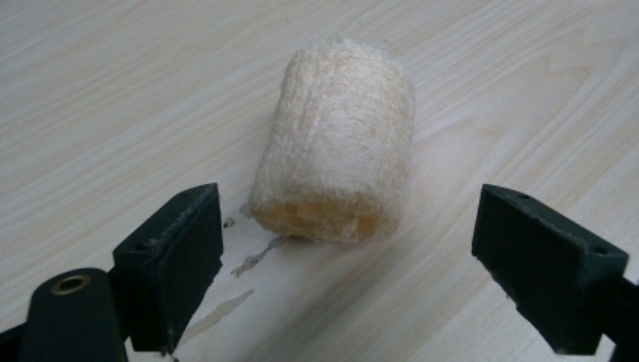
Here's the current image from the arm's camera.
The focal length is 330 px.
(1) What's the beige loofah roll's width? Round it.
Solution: approximately 6 cm
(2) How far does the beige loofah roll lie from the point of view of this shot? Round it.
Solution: approximately 10 cm
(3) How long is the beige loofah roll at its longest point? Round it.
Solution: approximately 8 cm
